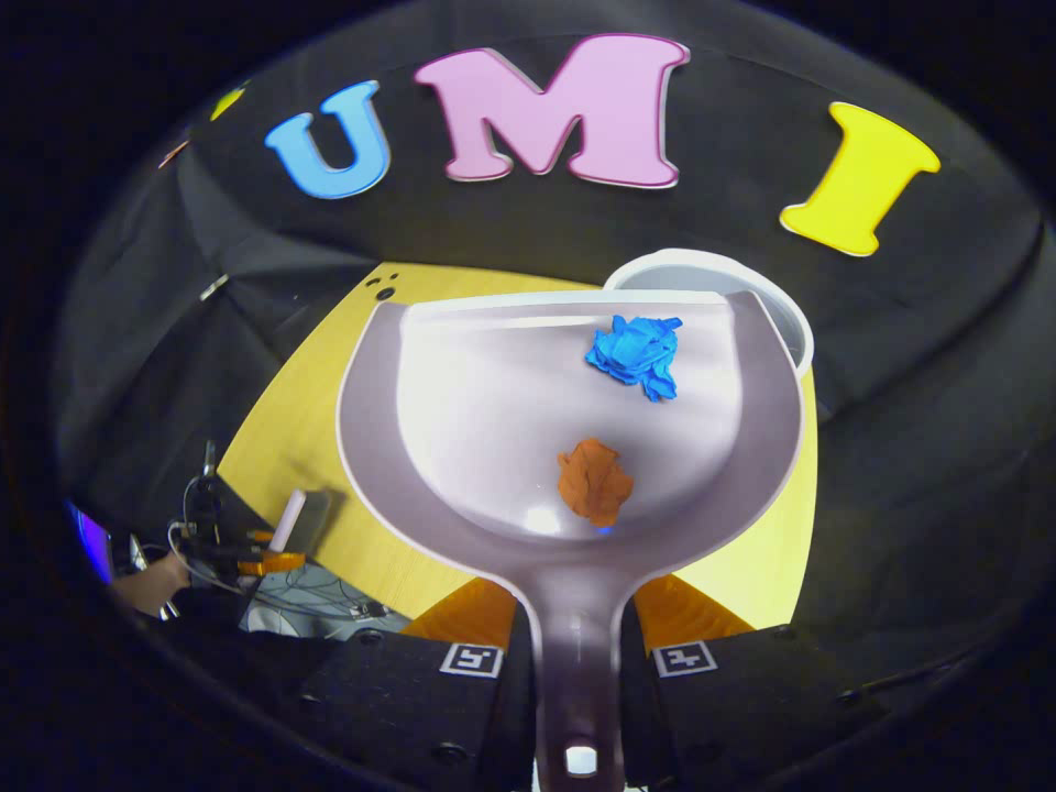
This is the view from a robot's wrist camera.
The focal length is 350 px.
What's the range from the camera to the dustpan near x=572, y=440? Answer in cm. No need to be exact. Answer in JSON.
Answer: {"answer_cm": 15}
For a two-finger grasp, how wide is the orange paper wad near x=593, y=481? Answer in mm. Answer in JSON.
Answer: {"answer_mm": 36}
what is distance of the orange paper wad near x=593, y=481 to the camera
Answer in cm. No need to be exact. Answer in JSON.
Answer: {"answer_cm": 15}
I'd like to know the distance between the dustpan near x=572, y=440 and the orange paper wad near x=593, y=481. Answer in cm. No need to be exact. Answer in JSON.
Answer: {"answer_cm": 2}
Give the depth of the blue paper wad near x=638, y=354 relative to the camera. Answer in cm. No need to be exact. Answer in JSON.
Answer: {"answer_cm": 16}
